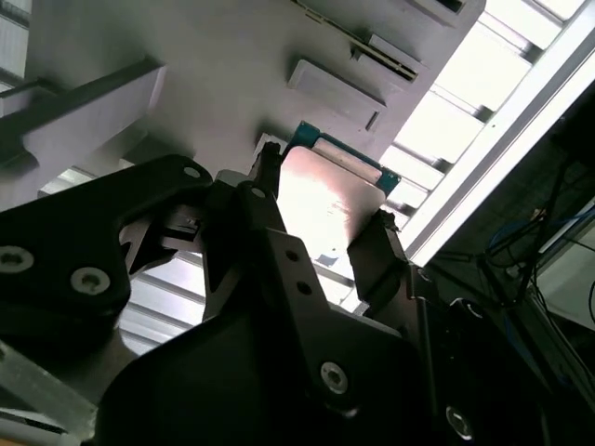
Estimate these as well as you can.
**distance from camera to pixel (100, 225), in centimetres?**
approx. 7 cm

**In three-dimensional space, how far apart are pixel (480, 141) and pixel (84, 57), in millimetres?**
approx. 249 mm

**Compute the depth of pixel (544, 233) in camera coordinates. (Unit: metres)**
approx. 1.01 m

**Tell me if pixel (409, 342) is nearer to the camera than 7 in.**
yes

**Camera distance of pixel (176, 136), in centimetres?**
approx. 24 cm

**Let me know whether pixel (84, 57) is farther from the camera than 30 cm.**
no

